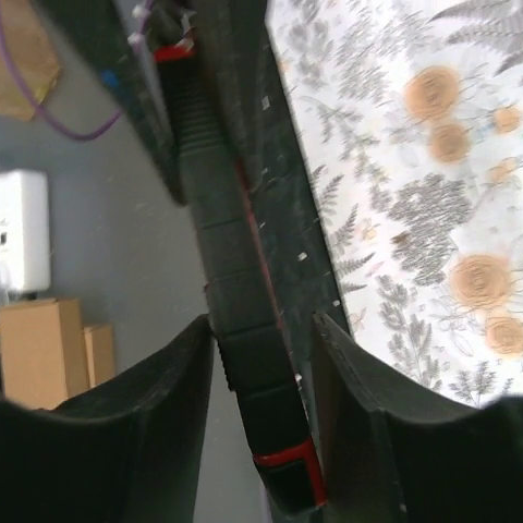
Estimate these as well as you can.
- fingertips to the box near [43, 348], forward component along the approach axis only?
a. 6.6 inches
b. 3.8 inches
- a
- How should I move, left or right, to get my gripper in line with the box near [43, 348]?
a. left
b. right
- a
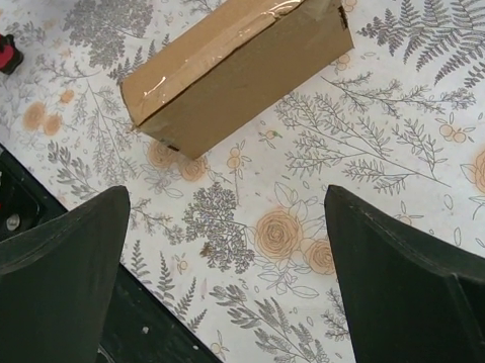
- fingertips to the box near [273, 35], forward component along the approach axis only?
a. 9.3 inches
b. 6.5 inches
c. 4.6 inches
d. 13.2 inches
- b
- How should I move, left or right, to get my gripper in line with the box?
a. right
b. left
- a
